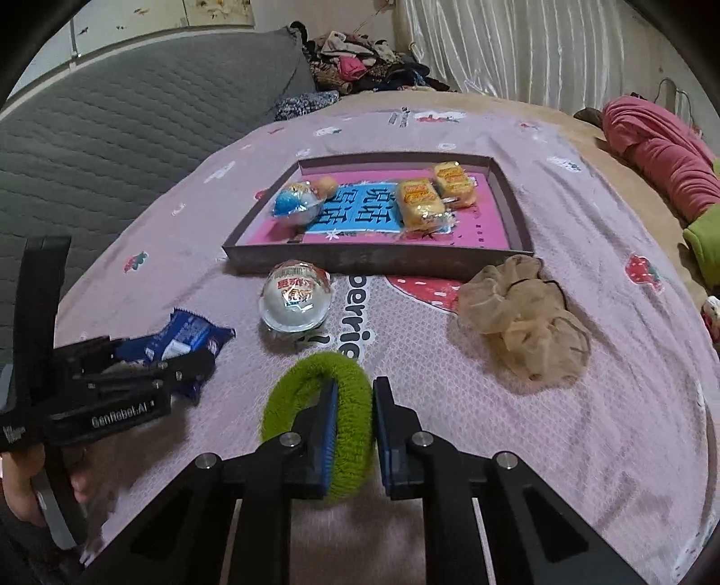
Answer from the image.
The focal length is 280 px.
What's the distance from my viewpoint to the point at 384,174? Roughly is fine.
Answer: It's about 14 in away.
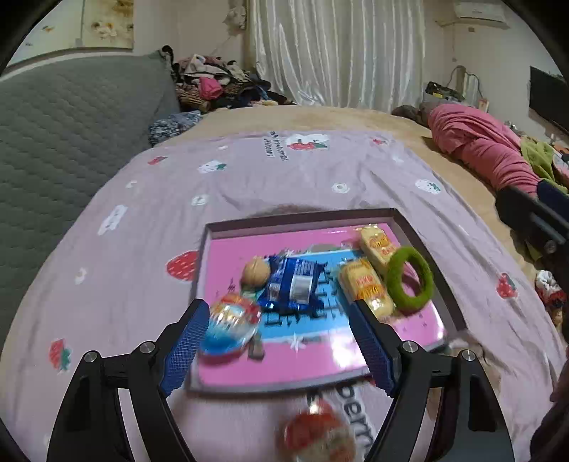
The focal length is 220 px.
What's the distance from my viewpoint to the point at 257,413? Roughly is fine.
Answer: It's about 6 in away.
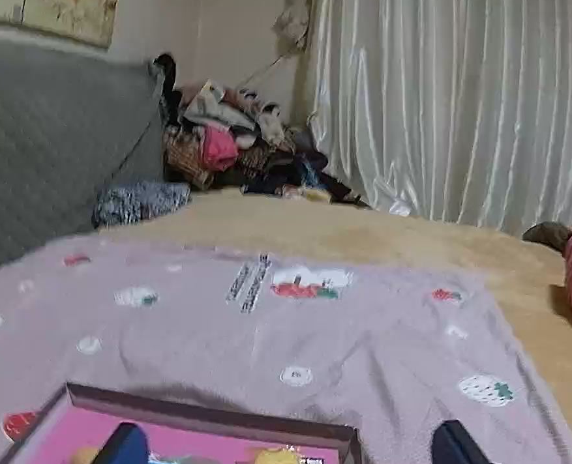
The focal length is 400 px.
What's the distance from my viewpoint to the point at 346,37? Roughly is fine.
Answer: It's about 90 in away.
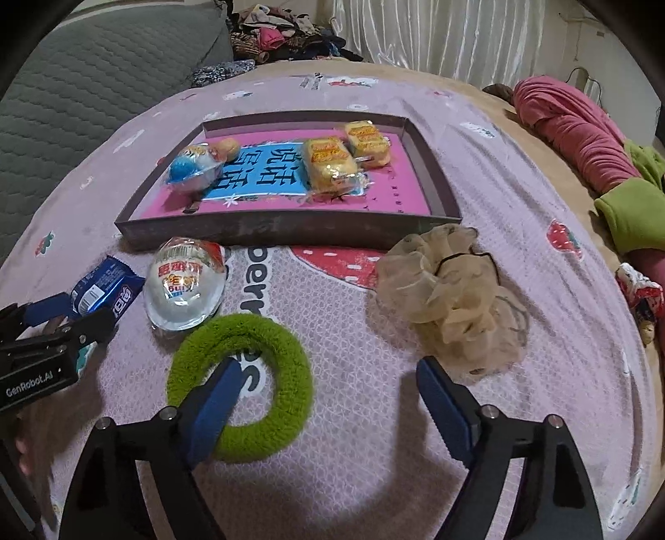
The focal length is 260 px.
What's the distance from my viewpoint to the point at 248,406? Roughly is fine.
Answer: It's about 5 in away.
